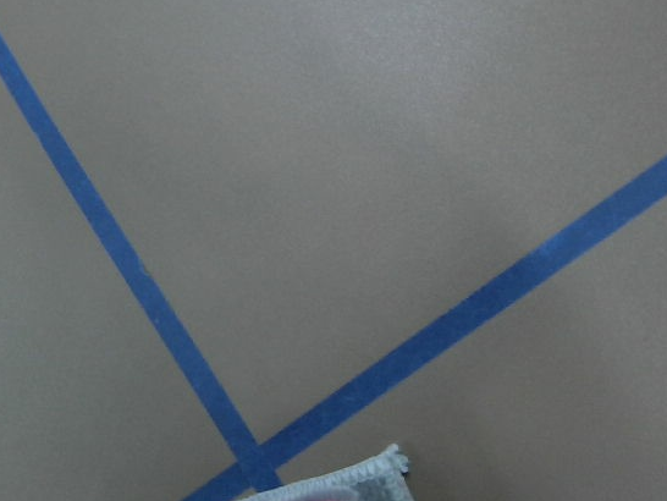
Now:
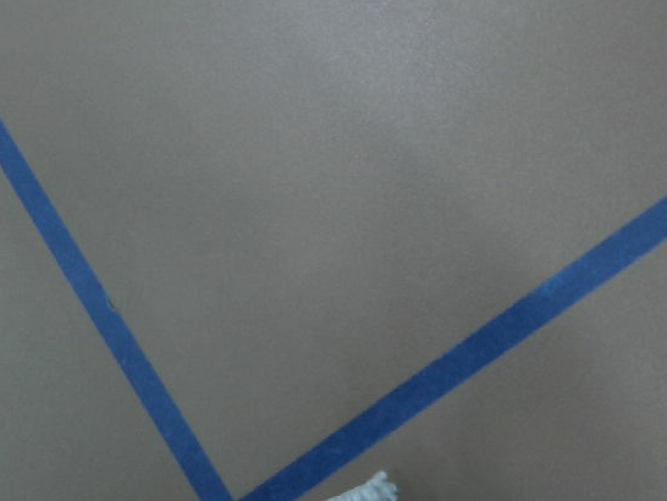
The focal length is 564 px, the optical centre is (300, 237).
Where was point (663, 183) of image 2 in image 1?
[654, 150]
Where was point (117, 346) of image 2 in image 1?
[151, 306]
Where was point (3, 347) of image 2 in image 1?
[46, 309]
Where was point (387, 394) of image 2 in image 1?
[398, 346]
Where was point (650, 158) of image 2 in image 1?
[642, 127]
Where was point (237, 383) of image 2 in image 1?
[260, 338]
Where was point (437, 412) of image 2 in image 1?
[444, 362]
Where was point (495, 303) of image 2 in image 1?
[497, 263]
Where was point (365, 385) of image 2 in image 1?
[377, 339]
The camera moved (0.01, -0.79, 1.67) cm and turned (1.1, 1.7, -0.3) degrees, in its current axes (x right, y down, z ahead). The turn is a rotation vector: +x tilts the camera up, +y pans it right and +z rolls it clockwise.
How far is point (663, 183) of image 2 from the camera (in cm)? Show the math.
Match in image 1: (654, 150)
Lens distortion: small
With the camera's turn undone = (654, 150) rotated by (-1.1, -1.7, 0.3) degrees = (631, 164)
Parallax in x = 631 - 663 = -32 px
Pixels from centre = 631 - 300 = 331 px
Depth = (focal length * move right - pixels from centre * move ahead) / parallax = (564 * 0.01 - 331 * 1.67) / (-32) = (5.64 - 552.77) / (-32) = -547.13 / (-32) = 17.1 cm
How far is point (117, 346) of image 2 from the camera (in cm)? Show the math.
Match in image 1: (151, 306)
Lens distortion: small
With the camera's turn undone = (151, 306) rotated by (-1.1, -1.7, 0.3) degrees = (132, 317)
Parallax in y = 317 - 346 = -29 px
Pixels from centre = 317 - 237 = 80 px
Depth = (focal length * move down - pixels from centre * move ahead) / parallax = (564 * (-0.79) - 80 * 1.67) / (-29) = (-445.56 - 133.6) / (-29) = -579.16 / (-29) = 20.0 cm
